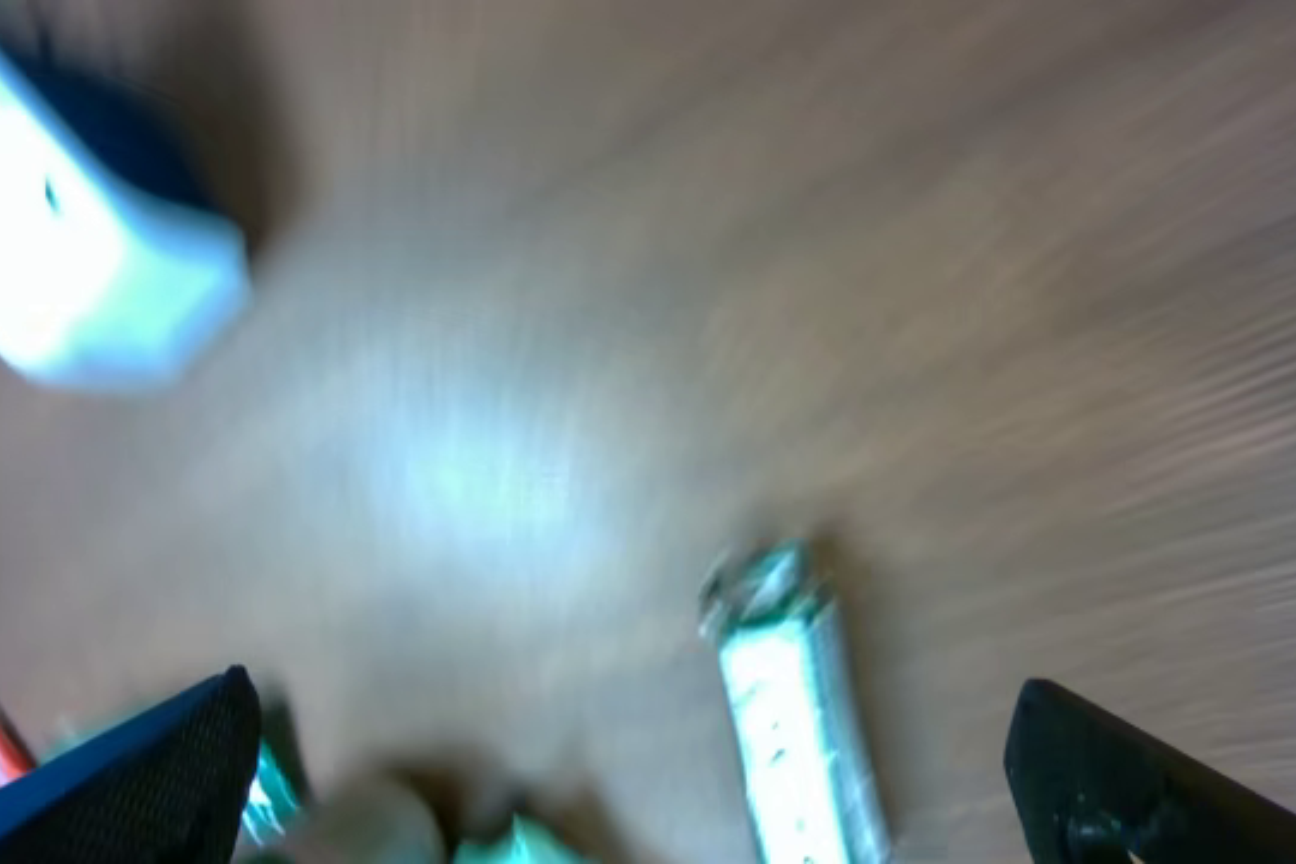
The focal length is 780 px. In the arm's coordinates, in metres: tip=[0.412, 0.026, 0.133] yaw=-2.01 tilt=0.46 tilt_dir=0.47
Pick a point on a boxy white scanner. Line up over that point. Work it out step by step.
Boxy white scanner: pixel (46, 214)
Going straight down, the gripper lands at: (819, 478)
Gap right in the picture ≈ -0.253 m
Gap up in the picture ≈ 0.080 m
Picture right, in the arm's axes = (cos(yaw), sin(yaw)) = (cos(-2.01), sin(-2.01)) = (-0.425, -0.905)
Picture up, in the arm's axes = (-sin(yaw), cos(yaw)) = (0.905, -0.425)
Move = gap right · picture right + gap up · picture up = -0.253 · (-0.425, -0.905) + 0.080 · (0.905, -0.425) = (0.180, 0.195) m
Goal = tip + move = (0.412, 0.026) + (0.180, 0.195) = (0.592, 0.221) m
Distance to move = √(0.180² + 0.195²) = 0.265 m
Lined up before moving (within 0.02 m)? 0.265 ≥ 0.02, so no
